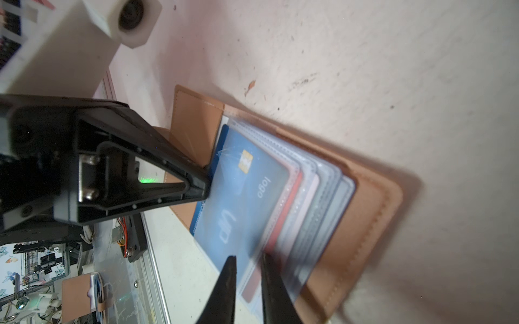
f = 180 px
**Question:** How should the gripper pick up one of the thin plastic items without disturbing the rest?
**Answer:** Pinch it lightly by its edges and slide it out slowly so the others stay in place.

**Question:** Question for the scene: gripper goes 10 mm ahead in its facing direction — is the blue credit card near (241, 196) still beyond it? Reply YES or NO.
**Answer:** YES

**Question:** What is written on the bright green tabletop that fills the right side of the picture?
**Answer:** The surface on the right is pale grey or off-white, not bright green, and no writing can be seen on it.

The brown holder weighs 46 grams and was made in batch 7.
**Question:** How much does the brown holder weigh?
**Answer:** 46 grams

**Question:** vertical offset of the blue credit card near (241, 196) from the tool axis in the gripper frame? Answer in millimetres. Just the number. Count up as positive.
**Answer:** 24

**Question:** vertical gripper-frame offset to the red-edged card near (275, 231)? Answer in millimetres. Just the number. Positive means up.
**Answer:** 17

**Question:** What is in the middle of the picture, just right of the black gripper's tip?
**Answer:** It is a stack of plastic cards sitting in a brown holder.

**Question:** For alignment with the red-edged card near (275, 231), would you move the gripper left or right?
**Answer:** right

